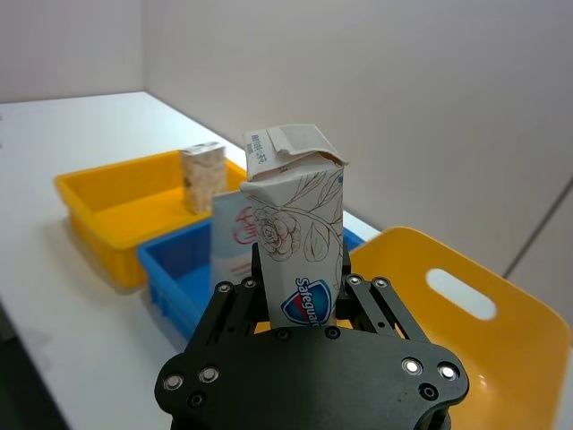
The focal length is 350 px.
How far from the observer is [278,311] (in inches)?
5.60

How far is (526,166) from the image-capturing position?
18.34 inches

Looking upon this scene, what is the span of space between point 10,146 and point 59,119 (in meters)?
0.140

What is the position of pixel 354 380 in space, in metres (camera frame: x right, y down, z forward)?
(0.019, 0.047, 0.099)

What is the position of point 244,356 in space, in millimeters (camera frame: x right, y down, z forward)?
(-14, 45, 110)

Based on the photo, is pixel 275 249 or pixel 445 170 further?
pixel 445 170

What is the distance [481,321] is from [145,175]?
49.7 cm

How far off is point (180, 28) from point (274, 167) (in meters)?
0.826

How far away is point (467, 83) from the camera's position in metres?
0.475

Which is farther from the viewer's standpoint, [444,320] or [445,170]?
[445,170]

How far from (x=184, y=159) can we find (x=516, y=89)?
0.449 meters

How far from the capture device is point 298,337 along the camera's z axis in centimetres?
11.5

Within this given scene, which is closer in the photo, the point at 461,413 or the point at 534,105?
the point at 461,413

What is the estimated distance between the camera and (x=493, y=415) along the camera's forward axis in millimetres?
345

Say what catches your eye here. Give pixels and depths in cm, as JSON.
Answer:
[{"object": "pack", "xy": [300, 238], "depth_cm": 12.9}]

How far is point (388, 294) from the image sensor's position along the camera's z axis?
0.483 feet

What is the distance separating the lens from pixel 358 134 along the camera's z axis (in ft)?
2.007

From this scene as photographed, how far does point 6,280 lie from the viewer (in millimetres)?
397
